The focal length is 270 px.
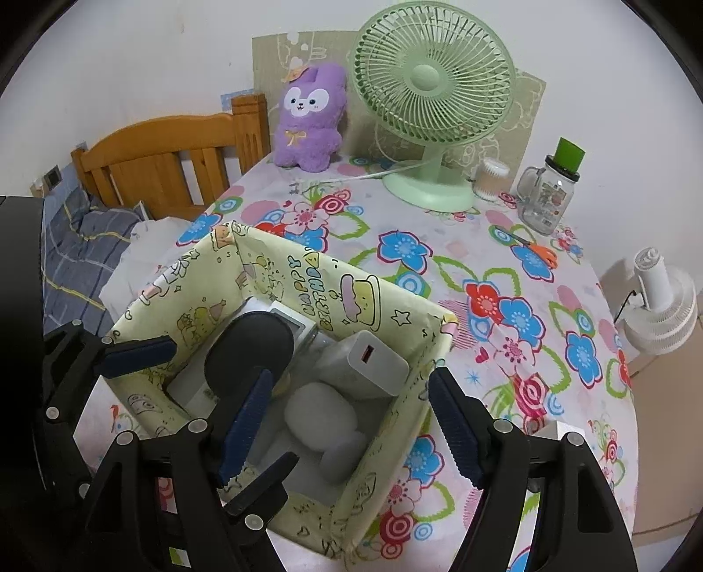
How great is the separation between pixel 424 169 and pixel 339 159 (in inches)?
7.46

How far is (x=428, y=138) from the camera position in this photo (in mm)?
308

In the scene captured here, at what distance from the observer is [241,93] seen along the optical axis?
0.44 metres

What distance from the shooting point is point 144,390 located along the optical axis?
4.91 inches

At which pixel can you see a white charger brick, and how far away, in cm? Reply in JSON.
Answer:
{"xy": [365, 365], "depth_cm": 16.3}

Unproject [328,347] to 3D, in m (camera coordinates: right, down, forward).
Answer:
(-0.016, 0.036, 0.208)

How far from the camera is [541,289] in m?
0.31

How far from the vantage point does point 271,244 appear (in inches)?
7.52

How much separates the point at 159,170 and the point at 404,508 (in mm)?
913

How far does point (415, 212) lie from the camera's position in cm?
39.4

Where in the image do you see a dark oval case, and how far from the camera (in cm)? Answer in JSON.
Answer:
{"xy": [248, 352], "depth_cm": 17.5}

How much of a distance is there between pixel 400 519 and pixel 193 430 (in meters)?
0.18

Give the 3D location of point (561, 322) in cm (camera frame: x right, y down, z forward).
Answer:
(28.1, 2.8, 27.8)

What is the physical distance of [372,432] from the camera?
191 mm

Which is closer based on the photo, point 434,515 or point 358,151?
point 434,515

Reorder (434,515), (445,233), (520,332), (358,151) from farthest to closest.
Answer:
(358,151) → (445,233) → (520,332) → (434,515)

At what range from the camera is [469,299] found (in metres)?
0.29

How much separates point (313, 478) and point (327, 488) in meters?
0.01

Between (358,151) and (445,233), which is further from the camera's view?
(358,151)

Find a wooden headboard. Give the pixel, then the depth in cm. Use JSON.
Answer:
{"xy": [167, 159], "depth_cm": 54.9}

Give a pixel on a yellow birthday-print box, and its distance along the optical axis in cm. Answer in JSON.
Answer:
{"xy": [352, 286], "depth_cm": 17.9}

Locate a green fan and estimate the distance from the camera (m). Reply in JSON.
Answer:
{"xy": [433, 110], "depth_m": 0.258}

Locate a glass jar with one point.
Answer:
[549,198]
